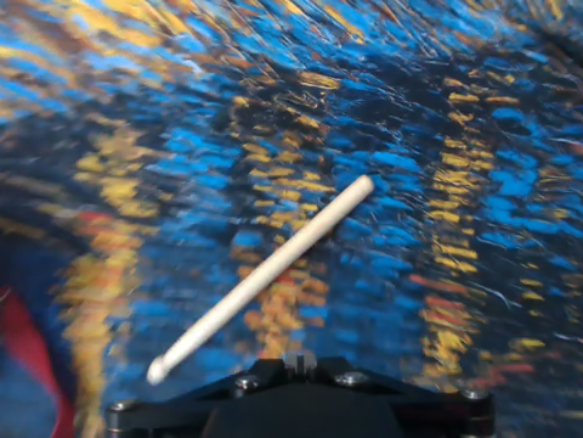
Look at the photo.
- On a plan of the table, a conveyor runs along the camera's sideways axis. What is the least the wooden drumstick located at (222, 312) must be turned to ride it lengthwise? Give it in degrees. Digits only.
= 42
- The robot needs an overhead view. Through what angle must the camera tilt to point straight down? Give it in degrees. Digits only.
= 3
